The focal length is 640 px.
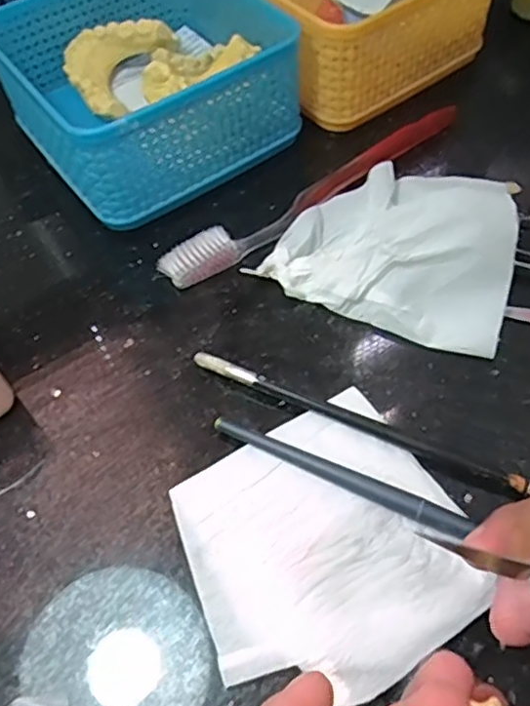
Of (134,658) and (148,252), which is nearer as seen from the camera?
(134,658)

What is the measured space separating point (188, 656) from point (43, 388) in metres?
0.126

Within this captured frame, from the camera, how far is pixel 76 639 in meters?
0.226

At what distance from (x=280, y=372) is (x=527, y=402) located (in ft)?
0.338

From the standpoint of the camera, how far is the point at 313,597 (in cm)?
22.6

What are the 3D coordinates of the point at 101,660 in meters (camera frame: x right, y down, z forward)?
(-0.055, 0.103, 0.223)

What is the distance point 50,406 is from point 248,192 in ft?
0.485

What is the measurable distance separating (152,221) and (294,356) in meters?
0.110

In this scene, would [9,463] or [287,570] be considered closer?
[287,570]

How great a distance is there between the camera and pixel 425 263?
276 millimetres

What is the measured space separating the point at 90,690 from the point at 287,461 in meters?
0.101

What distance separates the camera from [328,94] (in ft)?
1.118

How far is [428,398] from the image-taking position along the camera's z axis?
0.267 meters

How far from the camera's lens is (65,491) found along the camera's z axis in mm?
256

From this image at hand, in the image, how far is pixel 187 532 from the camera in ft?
0.785

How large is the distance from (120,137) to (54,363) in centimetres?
10.5

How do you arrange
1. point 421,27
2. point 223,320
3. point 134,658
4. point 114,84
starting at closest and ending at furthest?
1. point 134,658
2. point 223,320
3. point 421,27
4. point 114,84

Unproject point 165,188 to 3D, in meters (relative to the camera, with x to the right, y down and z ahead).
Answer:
(-0.050, -0.083, 0.322)

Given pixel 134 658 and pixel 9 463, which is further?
pixel 9 463

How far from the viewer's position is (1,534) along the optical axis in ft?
0.812

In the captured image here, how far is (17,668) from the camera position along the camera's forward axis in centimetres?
22.3

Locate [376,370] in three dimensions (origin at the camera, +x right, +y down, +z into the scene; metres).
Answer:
(0.048, 0.007, 0.277)

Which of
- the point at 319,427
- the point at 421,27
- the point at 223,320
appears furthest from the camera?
the point at 421,27
